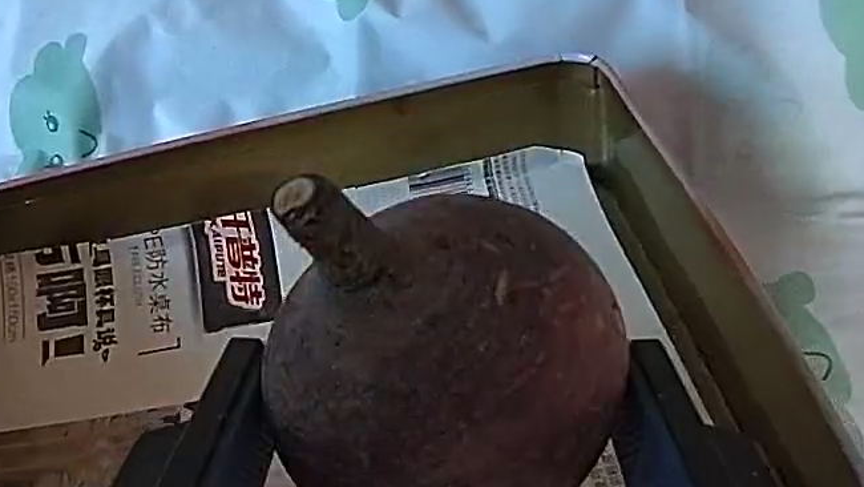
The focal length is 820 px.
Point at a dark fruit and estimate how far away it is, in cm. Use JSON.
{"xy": [447, 350], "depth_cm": 9.1}
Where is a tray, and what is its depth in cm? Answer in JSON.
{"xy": [750, 381], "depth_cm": 15.8}
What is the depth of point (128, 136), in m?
0.271
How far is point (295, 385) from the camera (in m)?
0.095
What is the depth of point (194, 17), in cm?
26.3
